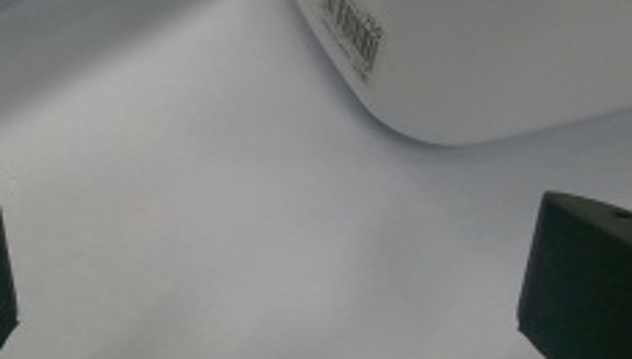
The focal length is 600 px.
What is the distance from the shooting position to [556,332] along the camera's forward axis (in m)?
0.098

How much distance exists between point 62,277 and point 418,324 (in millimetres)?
80

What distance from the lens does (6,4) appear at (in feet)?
0.584

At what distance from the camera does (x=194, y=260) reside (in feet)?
0.443

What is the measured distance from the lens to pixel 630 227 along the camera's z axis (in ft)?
0.298

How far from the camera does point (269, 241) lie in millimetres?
141

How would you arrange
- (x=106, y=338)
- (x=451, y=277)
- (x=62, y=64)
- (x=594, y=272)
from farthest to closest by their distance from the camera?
(x=62, y=64)
(x=451, y=277)
(x=106, y=338)
(x=594, y=272)

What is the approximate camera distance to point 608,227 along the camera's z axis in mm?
90

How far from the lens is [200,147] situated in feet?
0.509

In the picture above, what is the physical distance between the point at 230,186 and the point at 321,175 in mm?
24

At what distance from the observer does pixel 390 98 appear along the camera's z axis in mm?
153

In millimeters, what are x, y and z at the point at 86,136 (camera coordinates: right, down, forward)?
(-60, -11, 152)

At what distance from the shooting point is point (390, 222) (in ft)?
0.492

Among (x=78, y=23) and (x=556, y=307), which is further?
(x=78, y=23)

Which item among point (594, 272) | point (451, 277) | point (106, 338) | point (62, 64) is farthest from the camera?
point (62, 64)

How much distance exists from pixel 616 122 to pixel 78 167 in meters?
0.147

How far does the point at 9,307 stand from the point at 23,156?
69mm

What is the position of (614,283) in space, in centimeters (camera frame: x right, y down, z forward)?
(4.1, 1.5, 8.8)

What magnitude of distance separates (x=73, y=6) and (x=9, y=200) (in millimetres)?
73

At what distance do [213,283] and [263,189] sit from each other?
0.095ft

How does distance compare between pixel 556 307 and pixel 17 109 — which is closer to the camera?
pixel 556 307

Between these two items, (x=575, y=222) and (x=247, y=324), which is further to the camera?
(x=247, y=324)

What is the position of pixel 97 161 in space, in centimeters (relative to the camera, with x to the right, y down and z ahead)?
(-5.6, -0.5, 14.8)
